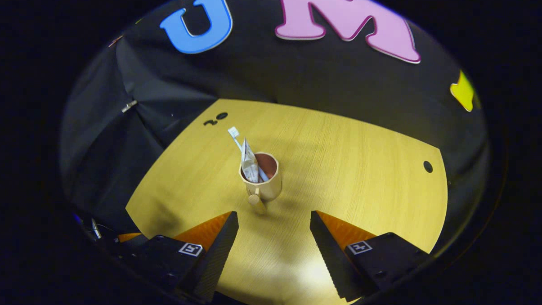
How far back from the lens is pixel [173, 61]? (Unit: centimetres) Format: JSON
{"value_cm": 36.1}
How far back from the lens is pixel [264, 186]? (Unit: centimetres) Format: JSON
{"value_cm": 26.6}
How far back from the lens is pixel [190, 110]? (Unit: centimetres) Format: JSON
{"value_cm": 69.2}
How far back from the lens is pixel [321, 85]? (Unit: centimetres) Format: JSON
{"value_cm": 37.3}
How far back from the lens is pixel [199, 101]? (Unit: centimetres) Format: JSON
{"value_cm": 65.0}
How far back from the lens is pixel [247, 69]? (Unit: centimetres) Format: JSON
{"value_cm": 39.5}
